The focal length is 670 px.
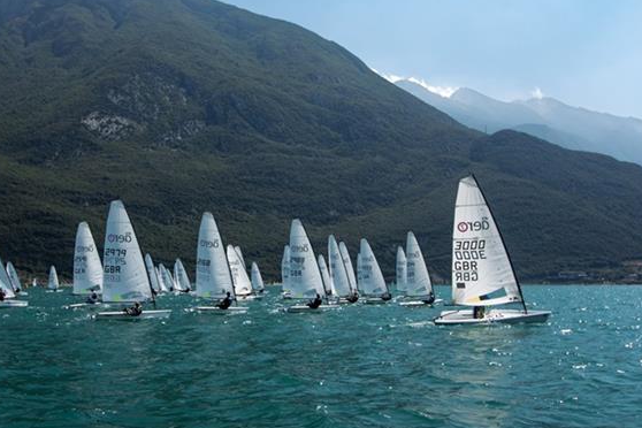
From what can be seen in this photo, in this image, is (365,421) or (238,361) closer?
(365,421)

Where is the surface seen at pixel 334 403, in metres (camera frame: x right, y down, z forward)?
(0.32, 4.73, 16.84)

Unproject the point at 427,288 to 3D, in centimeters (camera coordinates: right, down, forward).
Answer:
(1014, 716, 6561)

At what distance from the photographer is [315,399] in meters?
17.2

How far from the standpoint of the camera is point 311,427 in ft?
46.6

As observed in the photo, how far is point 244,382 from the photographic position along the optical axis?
1975 cm

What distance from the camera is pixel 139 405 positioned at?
15978 millimetres

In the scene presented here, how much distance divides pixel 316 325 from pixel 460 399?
78.1 ft

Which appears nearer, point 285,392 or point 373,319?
point 285,392

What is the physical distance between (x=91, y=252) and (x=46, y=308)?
6497 millimetres

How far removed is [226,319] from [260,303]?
2287cm

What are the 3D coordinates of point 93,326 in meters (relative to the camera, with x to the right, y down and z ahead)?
(-13.28, 6.57, 38.38)

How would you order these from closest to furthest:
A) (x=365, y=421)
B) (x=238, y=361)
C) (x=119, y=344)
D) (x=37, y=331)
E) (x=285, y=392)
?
(x=365, y=421), (x=285, y=392), (x=238, y=361), (x=119, y=344), (x=37, y=331)

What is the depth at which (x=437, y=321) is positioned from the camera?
36589 mm

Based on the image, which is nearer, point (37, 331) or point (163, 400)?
point (163, 400)

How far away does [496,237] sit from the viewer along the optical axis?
120 ft

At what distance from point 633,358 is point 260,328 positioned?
19446 millimetres

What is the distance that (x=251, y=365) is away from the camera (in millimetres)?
23541

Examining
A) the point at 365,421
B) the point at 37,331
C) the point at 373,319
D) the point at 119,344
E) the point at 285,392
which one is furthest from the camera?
the point at 373,319

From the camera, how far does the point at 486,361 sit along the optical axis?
2410cm

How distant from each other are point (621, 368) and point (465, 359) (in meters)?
5.03

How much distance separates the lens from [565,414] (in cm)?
1571

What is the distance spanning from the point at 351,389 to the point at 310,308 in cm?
3015
